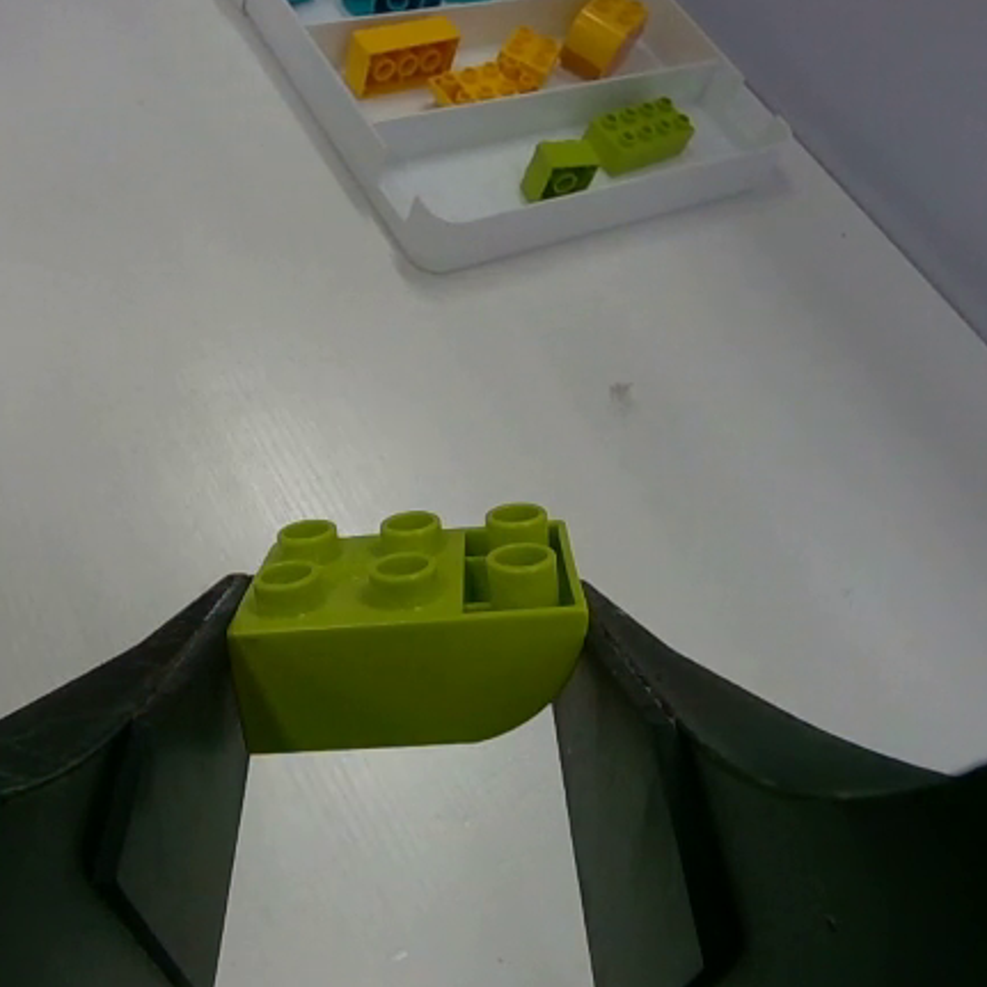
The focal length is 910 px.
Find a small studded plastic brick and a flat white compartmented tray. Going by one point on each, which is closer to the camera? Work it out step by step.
Small studded plastic brick: at (401, 669), depth ≈ 11.8 cm
Flat white compartmented tray: at (594, 202), depth ≈ 48.3 cm
Depths: 11.8 < 48.3
Closer: small studded plastic brick
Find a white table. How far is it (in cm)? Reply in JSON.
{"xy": [19, 385], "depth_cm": 37.7}
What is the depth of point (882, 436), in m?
0.478
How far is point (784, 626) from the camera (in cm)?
40.3
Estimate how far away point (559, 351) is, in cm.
45.6
